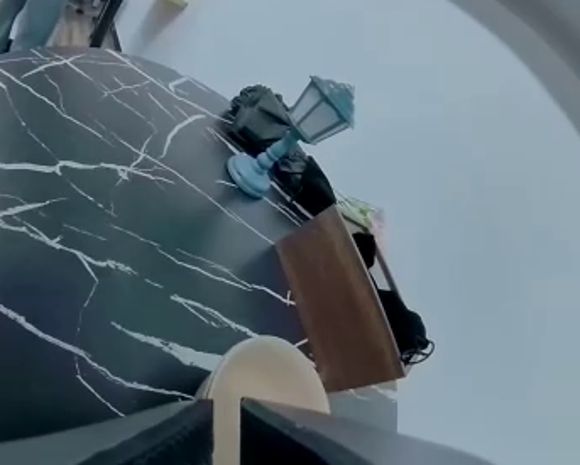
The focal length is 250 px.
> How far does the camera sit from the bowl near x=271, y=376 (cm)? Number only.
17.3
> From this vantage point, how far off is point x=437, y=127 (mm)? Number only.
573
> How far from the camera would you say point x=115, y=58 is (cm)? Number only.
30.6
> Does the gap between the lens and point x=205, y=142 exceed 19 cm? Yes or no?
yes
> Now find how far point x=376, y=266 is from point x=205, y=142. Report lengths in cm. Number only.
30.2
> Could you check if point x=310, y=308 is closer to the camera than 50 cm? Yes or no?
yes
